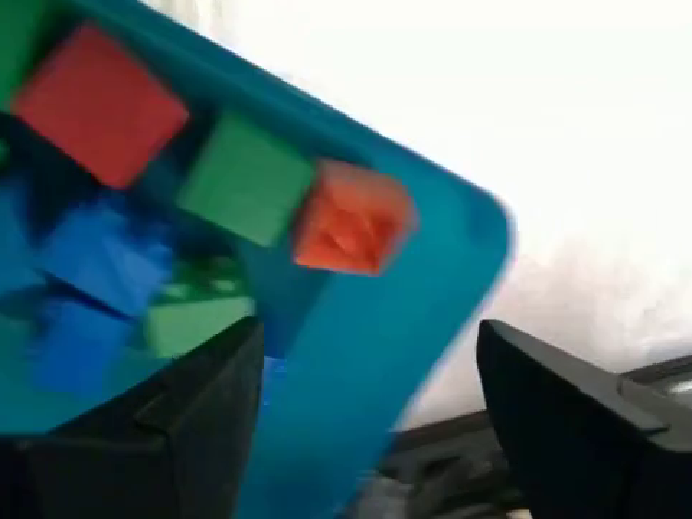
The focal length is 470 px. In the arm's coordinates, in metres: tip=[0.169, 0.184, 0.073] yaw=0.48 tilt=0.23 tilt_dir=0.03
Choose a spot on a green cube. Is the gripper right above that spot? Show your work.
Green cube: at (244, 176)
Going straight down, the gripper lands at: (335, 250)
Error right in the image ≈ -0.027 m
Error up in the image ≈ 0.028 m
Image right, in the arm's axes = (cos(yaw), sin(yaw)) = (cos(0.48), sin(0.48)) = (0.887, 0.462)
Image up, in the arm's axes = (-sin(yaw), cos(yaw)) = (-0.462, 0.887)
Move = error right · image right + error up · image up = -0.027 · (0.887, 0.462) + 0.028 · (-0.462, 0.887) = (-0.037, 0.012) m
New position = tip + move = (0.169, 0.184) + (-0.037, 0.012) = (0.132, 0.196) m
Length of the move = √((-0.037)² + 0.012²) = 0.039 m
Lined up (within 0.02 m)? 0.039 ≥ 0.02, so no
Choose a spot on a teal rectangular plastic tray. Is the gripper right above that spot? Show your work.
Teal rectangular plastic tray: at (433, 312)
Going straight down, the gripper lands at: (335, 250)
Error right in the image ≈ 0.027 m
Error up in the image ≈ -0.014 m
Image right, in the arm's axes = (cos(yaw), sin(yaw)) = (cos(0.48), sin(0.48)) = (0.887, 0.462)
Image up, in the arm's axes = (-sin(yaw), cos(yaw)) = (-0.462, 0.887)
Move = error right · image right + error up · image up = 0.027 · (0.887, 0.462) + (-0.014) · (-0.462, 0.887) = (0.030, 0.000) m
New position = tip + move = (0.169, 0.184) + (0.030, 0.000) = (0.199, 0.184) m
Length of the move = √(0.030² + 0.000²) = 0.030 m
Lined up (within 0.02 m)? 0.030 ≥ 0.02, so no
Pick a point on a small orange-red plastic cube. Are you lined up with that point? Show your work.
Small orange-red plastic cube: at (352, 218)
Going straight down, the gripper lands at: (335, 250)
Error right in the image ≈ 0.006 m
Error up in the image ≈ 0.011 m
Image right, in the arm's axes = (cos(yaw), sin(yaw)) = (cos(0.48), sin(0.48)) = (0.887, 0.462)
Image up, in the arm's axes = (-sin(yaw), cos(yaw)) = (-0.462, 0.887)
Move = error right · image right + error up · image up = 0.006 · (0.887, 0.462) + 0.011 · (-0.462, 0.887) = (0.000, 0.013) m
New position = tip + move = (0.169, 0.184) + (0.000, 0.013) = (0.169, 0.197) m
Length of the move = √(0.000² + 0.013²) = 0.013 m
Lined up (within 0.02 m)? 0.013 < 0.02, so yes
